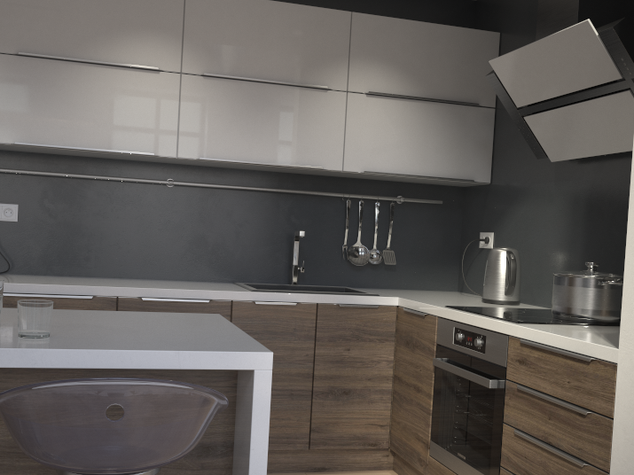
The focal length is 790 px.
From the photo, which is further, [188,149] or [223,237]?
[223,237]

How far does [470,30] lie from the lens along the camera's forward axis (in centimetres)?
414

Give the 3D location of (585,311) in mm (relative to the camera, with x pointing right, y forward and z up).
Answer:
(990, 2887, -273)

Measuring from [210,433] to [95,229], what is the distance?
2271mm

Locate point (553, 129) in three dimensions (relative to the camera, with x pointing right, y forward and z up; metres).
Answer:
(1.00, 3.33, 0.45)

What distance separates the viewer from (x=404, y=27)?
404cm

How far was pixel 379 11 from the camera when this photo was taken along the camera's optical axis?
171 inches

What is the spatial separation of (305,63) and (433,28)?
2.33ft

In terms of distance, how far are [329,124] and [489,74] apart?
33.4 inches

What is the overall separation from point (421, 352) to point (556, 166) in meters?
1.05

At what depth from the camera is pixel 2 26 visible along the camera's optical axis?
353cm

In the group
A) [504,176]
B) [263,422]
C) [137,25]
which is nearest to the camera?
[263,422]

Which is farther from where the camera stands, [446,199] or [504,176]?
[446,199]

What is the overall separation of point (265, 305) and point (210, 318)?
1219mm

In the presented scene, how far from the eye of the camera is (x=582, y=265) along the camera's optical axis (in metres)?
3.35

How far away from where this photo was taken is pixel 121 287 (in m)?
3.40

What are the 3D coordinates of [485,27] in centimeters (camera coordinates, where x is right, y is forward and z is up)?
(92, 436, 115)

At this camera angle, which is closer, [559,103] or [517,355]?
[517,355]

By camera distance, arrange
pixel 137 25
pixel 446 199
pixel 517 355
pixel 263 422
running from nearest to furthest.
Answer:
pixel 263 422 → pixel 517 355 → pixel 137 25 → pixel 446 199

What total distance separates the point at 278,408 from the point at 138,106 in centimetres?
155

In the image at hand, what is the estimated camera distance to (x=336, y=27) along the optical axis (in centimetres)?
394

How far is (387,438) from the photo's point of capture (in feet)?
12.3

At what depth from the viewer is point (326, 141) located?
3934 mm
